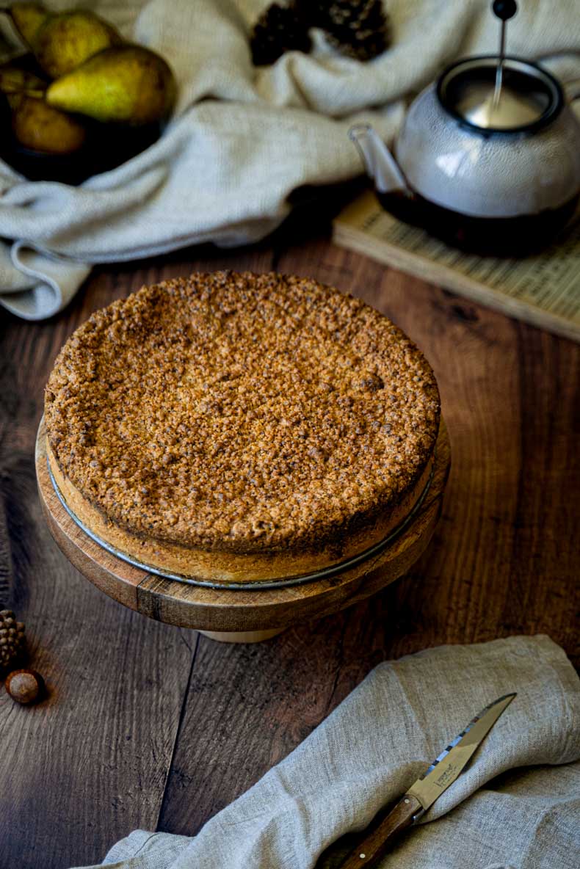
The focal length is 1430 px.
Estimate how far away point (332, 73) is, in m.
1.240
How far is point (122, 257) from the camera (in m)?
1.212
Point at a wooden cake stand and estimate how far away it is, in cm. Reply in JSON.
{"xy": [237, 603], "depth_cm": 85.9}
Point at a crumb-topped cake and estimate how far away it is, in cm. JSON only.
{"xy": [240, 425], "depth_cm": 90.3}
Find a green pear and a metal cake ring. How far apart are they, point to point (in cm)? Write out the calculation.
Green pear: pixel (117, 86), depth ~ 114.2 cm
Metal cake ring: pixel (252, 582), depth ~ 86.3 cm
Difference in the image plane ~ 38.3 cm
Depth difference = 114.2 - 86.3 = 27.9 cm
Total distance = sqrt(difference in the image plane**2 + depth difference**2) = sqrt(38.3**2 + 27.9**2) = 47.4 cm
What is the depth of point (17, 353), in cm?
116.0
